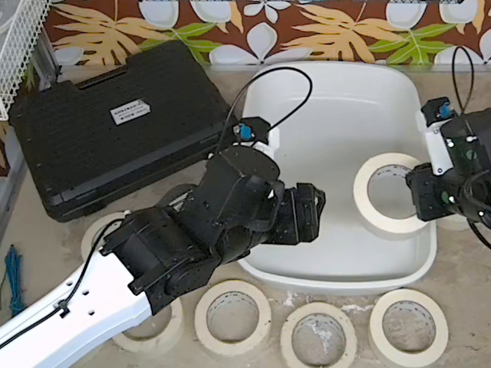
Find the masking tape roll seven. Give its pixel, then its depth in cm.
(252, 342), 83.1 cm
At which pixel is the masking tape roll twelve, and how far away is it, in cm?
(409, 328), 88.0 cm
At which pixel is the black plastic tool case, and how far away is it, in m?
(108, 135), 1.031 m
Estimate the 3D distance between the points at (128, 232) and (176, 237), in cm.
4.3
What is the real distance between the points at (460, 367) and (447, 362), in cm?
2.1
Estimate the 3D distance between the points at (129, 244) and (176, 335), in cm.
40.4
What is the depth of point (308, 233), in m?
0.65
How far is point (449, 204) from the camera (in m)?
0.67
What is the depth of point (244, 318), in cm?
88.7
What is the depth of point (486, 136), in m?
0.57
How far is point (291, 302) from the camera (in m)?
0.91
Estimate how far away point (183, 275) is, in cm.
49.1
